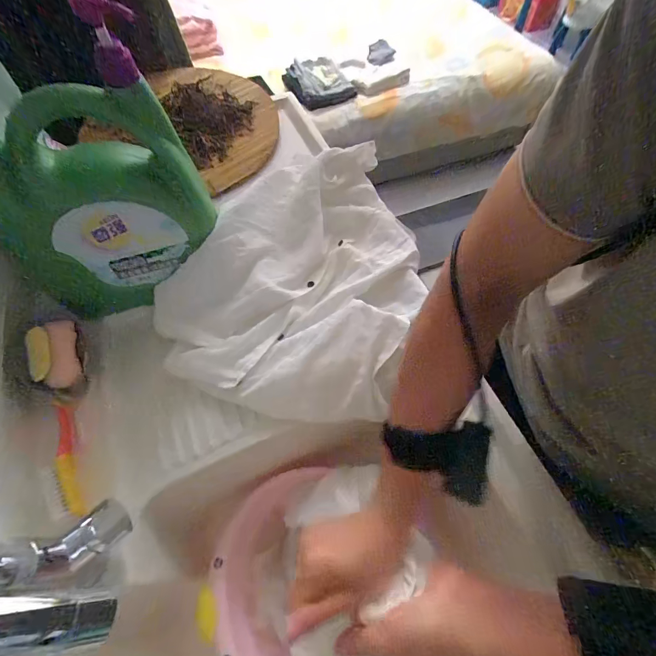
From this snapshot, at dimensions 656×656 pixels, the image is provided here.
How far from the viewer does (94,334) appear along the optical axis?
0.50 m

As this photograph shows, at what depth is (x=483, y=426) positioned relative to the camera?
336 mm

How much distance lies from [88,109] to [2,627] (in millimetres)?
421

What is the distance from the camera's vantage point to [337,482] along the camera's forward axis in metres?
0.49

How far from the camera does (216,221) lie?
50.5 cm

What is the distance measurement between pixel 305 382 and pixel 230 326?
147 millimetres

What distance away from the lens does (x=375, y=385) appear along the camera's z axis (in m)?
0.46

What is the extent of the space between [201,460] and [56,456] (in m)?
0.17

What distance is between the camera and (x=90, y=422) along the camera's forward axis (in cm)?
45.9

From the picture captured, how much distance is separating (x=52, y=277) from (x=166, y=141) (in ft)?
0.82

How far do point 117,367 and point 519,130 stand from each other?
216.7cm

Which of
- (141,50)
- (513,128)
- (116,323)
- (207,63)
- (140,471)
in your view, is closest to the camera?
(140,471)

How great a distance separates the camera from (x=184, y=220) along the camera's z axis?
46.4 cm

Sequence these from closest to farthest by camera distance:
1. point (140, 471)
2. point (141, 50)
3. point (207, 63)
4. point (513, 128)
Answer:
1. point (140, 471)
2. point (141, 50)
3. point (513, 128)
4. point (207, 63)

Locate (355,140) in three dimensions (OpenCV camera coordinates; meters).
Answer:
(0.136, -0.916, 1.764)

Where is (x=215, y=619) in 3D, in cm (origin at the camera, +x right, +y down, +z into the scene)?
(-15.1, 39.1, 48.3)

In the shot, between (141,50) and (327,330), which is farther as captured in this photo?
(141,50)

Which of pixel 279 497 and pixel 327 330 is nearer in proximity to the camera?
pixel 327 330

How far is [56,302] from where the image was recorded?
1.617ft

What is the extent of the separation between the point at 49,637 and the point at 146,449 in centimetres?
34.5

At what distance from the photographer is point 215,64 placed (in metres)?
2.25

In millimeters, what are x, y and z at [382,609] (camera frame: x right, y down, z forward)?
(48, 249, 319)

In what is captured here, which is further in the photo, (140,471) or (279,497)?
(279,497)
